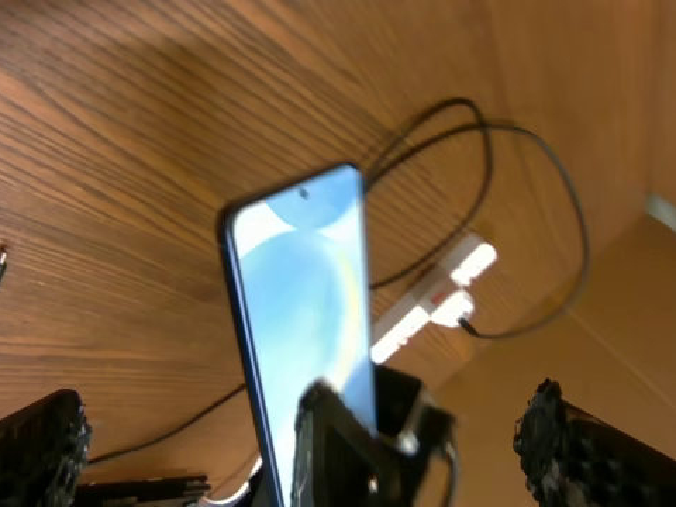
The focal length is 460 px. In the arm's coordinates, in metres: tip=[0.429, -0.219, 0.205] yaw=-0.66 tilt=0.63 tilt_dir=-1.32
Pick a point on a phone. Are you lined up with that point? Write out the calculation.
Phone: pixel (290, 231)
Going straight down, the gripper lands at: (93, 41)
Error right in the picture ≈ 0.035 m
Error up in the picture ≈ -0.027 m
Picture right, in the arm's axes = (cos(yaw), sin(yaw)) = (cos(-0.66), sin(-0.66)) = (0.790, -0.613)
Picture up, in the arm's axes = (-sin(yaw), cos(yaw)) = (0.613, 0.790)
Move = error right × picture right + error up × picture up = 0.035 × (0.790, -0.613) + (-0.027) × (0.613, 0.790) = (0.011, -0.043) m
Target = tip + move = (0.429, -0.219) + (0.011, -0.043) = (0.440, -0.262) m
Distance to move = √(0.011² + (-0.043)²) = 0.044 m
Lined up (within 0.02 m)? 0.044 ≥ 0.02, so no
